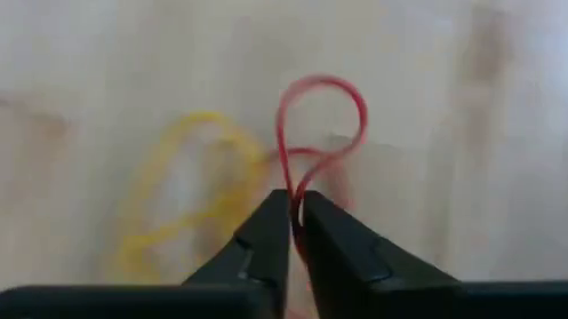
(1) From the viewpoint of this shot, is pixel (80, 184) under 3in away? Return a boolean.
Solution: false
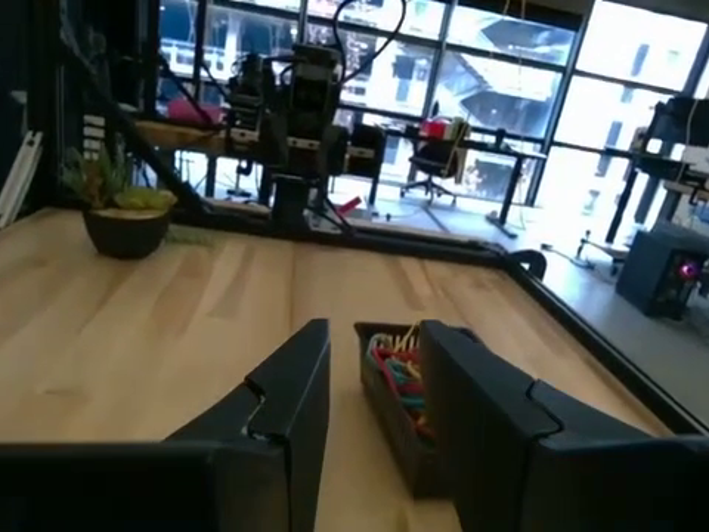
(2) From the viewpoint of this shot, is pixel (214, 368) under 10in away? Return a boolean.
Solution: false
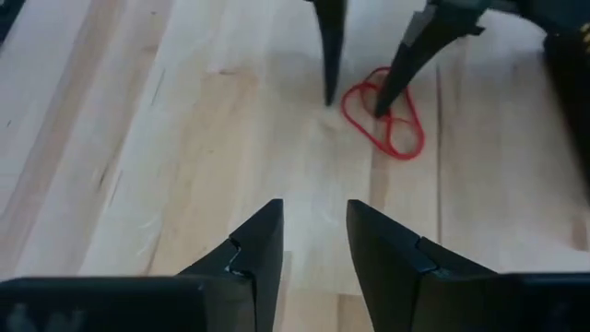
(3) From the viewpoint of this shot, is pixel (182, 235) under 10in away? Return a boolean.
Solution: true
